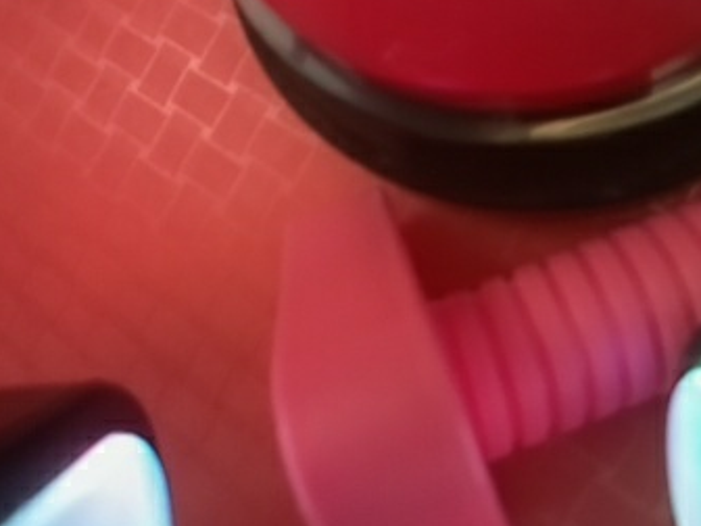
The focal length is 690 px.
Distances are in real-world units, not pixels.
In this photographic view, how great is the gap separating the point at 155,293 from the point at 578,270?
64mm

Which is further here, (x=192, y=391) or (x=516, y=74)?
(x=192, y=391)

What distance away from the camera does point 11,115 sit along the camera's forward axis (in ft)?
0.386

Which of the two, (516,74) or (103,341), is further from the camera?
(103,341)

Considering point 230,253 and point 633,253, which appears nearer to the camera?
point 633,253

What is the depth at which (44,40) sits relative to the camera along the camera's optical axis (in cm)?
11.5

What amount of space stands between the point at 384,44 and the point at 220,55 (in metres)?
0.049

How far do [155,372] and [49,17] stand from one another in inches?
2.44

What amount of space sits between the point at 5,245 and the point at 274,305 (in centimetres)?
5.0

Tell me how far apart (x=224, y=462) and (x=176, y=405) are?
1.1 centimetres

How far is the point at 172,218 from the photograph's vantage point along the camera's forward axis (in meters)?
0.107

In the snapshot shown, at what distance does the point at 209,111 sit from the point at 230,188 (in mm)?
12

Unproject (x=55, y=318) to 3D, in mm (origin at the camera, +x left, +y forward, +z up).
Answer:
(47, 113, -9)

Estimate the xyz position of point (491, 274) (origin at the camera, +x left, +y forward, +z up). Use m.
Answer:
(-0.018, 0.091, -0.002)

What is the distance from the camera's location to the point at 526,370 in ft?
0.225

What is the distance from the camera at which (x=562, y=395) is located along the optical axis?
6.9 cm

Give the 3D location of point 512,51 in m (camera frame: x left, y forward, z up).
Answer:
(-0.014, 0.058, 0.018)

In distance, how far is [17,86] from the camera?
0.384ft

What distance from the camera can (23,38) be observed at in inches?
4.60

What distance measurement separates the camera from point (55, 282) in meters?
0.114

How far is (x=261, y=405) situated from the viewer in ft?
0.332
